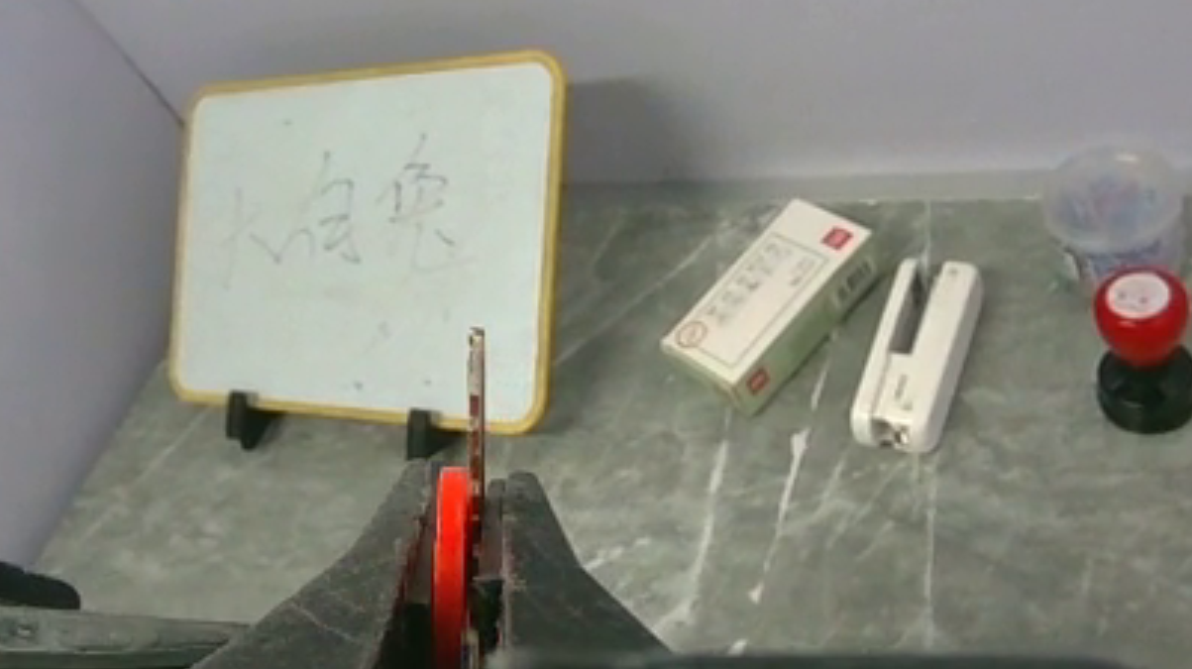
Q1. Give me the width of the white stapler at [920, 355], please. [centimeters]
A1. 4.3cm.

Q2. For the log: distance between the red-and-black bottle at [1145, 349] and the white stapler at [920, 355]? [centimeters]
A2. 10.4cm.

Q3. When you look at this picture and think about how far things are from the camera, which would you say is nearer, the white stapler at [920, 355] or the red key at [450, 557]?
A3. The red key.

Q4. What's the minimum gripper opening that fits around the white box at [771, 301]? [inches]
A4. 2.4in.

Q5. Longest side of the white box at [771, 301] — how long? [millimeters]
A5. 115mm.

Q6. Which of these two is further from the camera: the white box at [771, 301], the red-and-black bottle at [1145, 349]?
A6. The white box.

